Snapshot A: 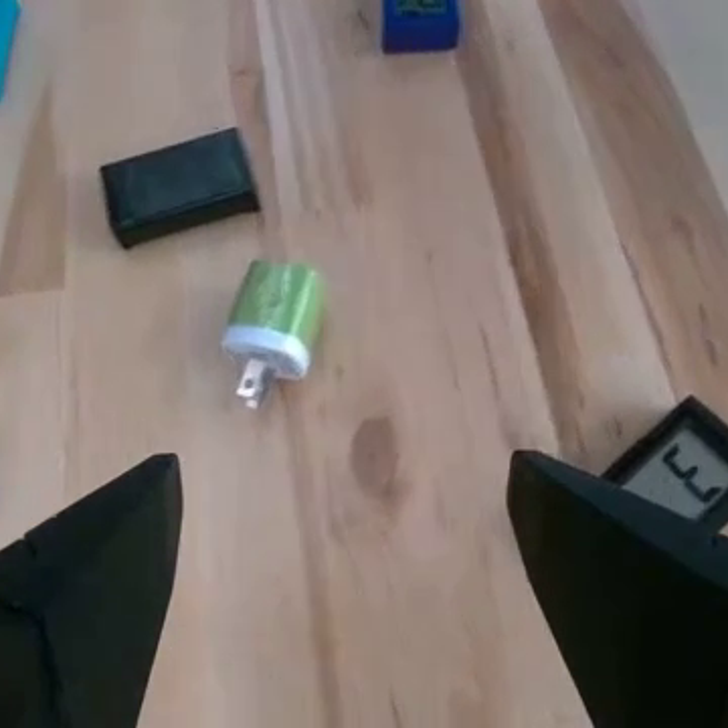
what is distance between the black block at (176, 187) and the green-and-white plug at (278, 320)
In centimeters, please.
8.4cm
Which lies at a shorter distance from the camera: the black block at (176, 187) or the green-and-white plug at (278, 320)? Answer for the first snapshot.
the green-and-white plug
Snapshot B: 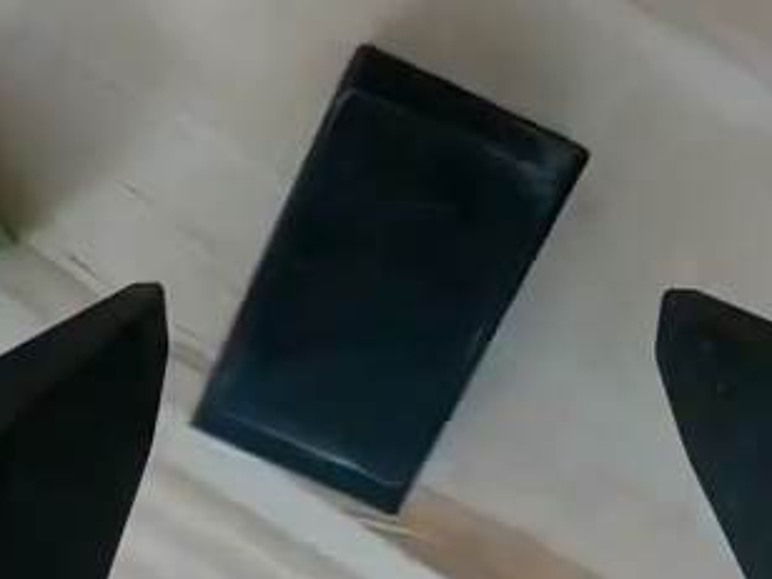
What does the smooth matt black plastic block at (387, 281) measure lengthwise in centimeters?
6.0cm
